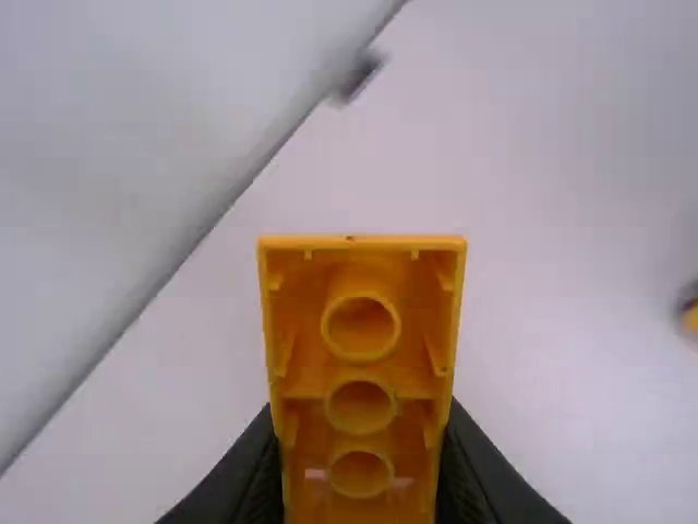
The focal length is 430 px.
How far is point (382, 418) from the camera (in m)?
0.078
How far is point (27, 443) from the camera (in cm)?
43.9
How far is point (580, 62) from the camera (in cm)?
38.7
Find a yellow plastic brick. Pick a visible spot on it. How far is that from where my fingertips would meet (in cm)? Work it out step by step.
Where the fingertips would meet: pixel (360, 420), depth ≈ 9.5 cm
Yellow plastic brick: pixel (362, 310), depth ≈ 8.0 cm
Forward = object depth - fingertip depth = 8.0 - 9.5 = -1.5 cm
Right of the fingertips ≈ 0.0 cm
Down from the fingertips ≈ -2.6 cm
Distance = √(forward² + right² + down²) = √((-1.5)² + 0.0² + (-2.6)²) = 3.0 cm
